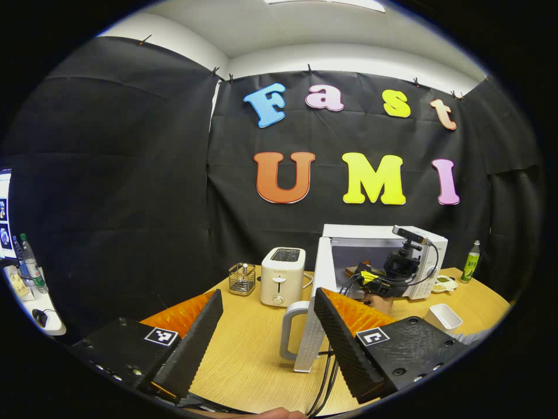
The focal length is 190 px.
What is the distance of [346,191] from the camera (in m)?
0.903

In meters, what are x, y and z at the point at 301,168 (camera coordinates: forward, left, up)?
(0.940, -0.117, 0.242)

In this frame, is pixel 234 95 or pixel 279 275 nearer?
pixel 279 275

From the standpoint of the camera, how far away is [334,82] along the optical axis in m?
0.880

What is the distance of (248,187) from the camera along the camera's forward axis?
0.963 metres

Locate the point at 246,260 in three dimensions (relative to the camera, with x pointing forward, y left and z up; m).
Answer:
(0.994, 0.180, -0.323)

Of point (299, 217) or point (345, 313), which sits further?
point (299, 217)

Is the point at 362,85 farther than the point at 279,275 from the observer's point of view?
Yes

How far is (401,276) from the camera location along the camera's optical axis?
11.93 inches

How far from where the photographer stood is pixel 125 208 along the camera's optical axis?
57.8cm

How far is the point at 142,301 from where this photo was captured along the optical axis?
22.89 inches

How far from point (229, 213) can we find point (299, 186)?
0.408 m

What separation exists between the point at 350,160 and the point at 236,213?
2.238 ft

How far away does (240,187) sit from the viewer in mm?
964

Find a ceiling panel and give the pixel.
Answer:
(328, 5)

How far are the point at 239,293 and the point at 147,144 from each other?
2.643ft

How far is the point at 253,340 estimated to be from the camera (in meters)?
0.331

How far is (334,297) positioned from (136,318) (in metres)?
0.955
